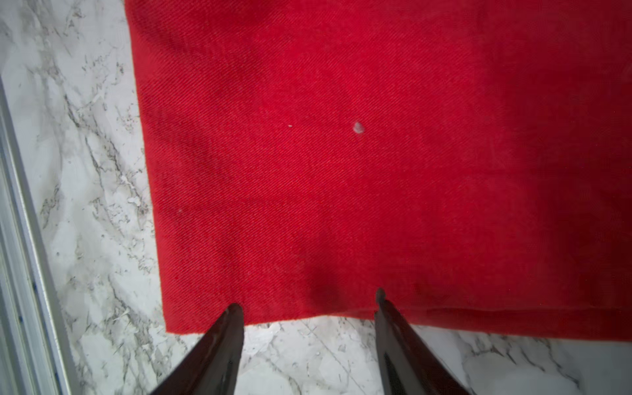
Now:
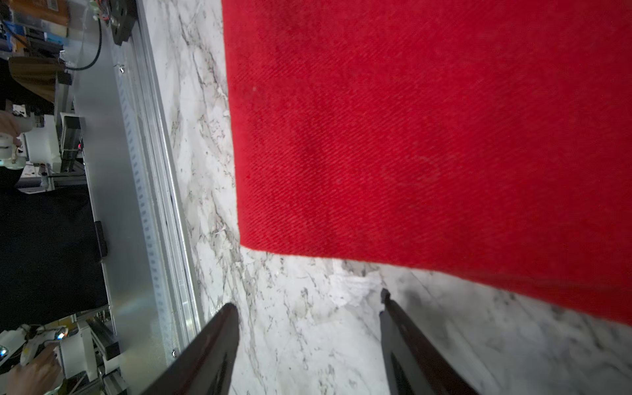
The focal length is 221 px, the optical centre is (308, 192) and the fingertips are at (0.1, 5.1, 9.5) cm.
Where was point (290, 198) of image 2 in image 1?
[215, 289]
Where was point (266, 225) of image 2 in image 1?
[195, 313]
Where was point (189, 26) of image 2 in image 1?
[81, 110]
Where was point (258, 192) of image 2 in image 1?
[187, 289]
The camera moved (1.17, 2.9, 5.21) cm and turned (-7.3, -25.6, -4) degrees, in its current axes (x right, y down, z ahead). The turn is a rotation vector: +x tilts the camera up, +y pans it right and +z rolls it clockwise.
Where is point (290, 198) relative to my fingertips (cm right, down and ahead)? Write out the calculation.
Match in image 1: (215, 289)
Lens distortion: small, but non-square pixels can throw off triangulation
Estimated depth ≈ 9.2 cm
Right of the camera = (x - centre x) × depth / focal length = (290 - 308) × 9.2 / 221 = -0.7 cm
Down from the camera = (y - centre y) × depth / focal length = (198 - 192) × 9.2 / 221 = 0.2 cm
Offset = (right, down, depth) - fingertips = (-0.7, 0.2, 9.2) - (0.1, 5.1, 9.5) = (-0.8, -4.9, -0.3) cm
Between the fingers? no
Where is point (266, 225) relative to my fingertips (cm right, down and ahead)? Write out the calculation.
Match in image 1: (195, 313)
Lens distortion: small, but non-square pixels can throw off triangulation
Estimated depth ≈ 9.7 cm
Right of the camera = (x - centre x) × depth / focal length = (266 - 308) × 9.7 / 221 = -1.8 cm
Down from the camera = (y - centre y) × depth / focal length = (225 - 192) × 9.7 / 221 = 1.4 cm
Offset = (right, down, depth) - fingertips = (-1.8, 1.4, 9.7) - (0.1, 5.1, 9.5) = (-1.9, -3.7, 0.2) cm
Between the fingers? no
